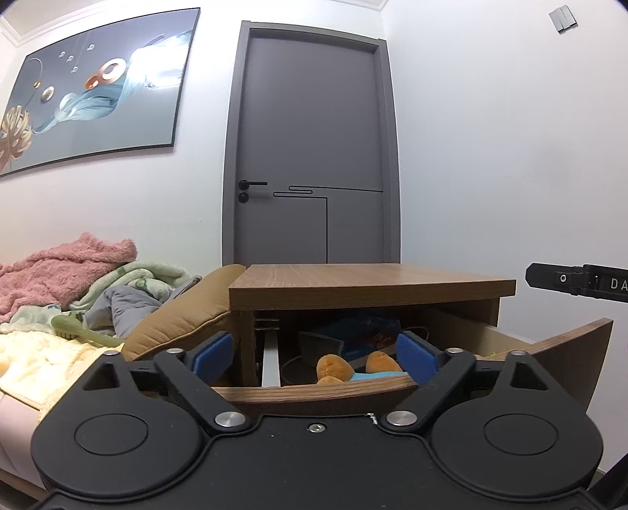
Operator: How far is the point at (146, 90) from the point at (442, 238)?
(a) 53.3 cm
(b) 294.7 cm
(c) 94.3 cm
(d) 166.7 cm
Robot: (d) 166.7 cm
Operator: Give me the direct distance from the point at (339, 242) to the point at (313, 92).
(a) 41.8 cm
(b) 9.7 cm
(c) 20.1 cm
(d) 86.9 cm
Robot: (d) 86.9 cm
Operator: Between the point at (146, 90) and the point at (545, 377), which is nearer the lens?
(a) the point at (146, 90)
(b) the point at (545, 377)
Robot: (b) the point at (545, 377)
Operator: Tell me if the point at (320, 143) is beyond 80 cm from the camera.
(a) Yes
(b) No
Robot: (a) Yes
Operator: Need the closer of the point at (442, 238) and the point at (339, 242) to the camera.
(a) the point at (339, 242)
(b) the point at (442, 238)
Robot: (b) the point at (442, 238)
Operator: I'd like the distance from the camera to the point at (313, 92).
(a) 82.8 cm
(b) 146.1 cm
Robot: (b) 146.1 cm
